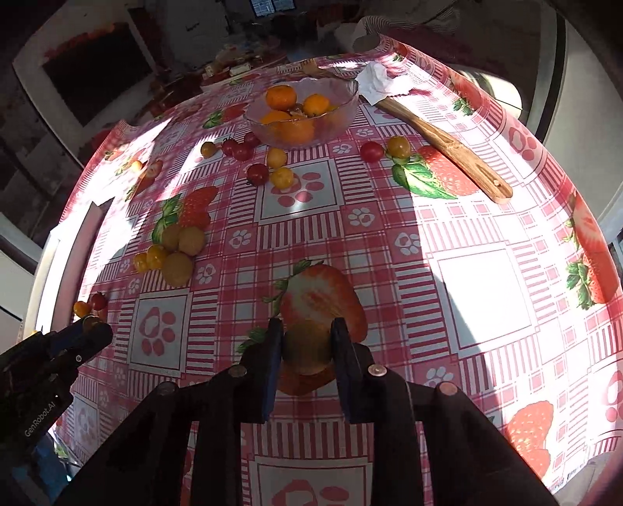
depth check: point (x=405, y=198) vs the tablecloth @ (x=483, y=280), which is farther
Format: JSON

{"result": "point (x=405, y=198)"}

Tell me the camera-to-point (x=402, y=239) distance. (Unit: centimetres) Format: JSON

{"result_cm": 15.7}

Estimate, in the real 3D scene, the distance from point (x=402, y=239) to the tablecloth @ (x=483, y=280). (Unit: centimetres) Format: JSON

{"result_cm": 6.6}

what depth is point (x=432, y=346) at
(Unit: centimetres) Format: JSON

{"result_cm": 12.0}

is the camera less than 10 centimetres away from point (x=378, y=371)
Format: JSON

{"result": true}

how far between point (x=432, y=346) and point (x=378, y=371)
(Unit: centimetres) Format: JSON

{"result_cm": 6.7}

